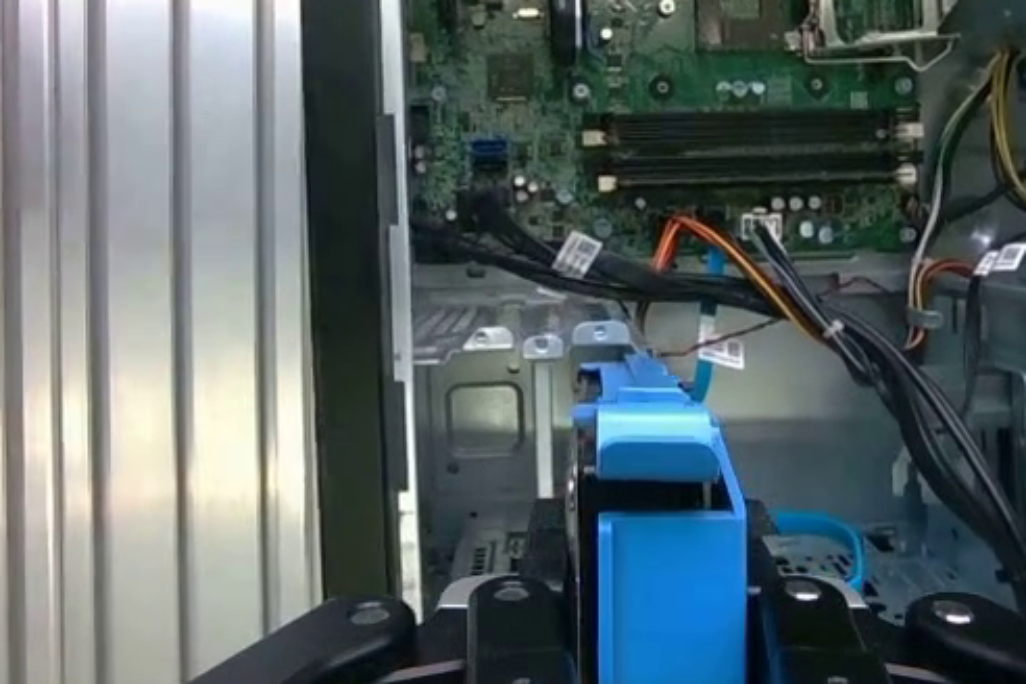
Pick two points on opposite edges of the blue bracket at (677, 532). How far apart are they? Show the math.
True span: about 2.1 cm
Endpoints: (596, 539), (746, 527)
Span in the image = sqrt((746 - 596)^2 + (539 - 527)^2) = 150 px
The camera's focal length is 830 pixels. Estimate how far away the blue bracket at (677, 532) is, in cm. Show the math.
Depth = focal length * true span / span in the image = 830 * 2.1 / 150 = 11.6 cm
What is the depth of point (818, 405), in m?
0.42
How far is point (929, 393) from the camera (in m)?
0.33
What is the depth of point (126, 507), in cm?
40.0
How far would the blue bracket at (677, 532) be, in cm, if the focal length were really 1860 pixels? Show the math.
Depth = focal length * true span / span in the image = 1860 * 2.1 / 150 = 26.0 cm
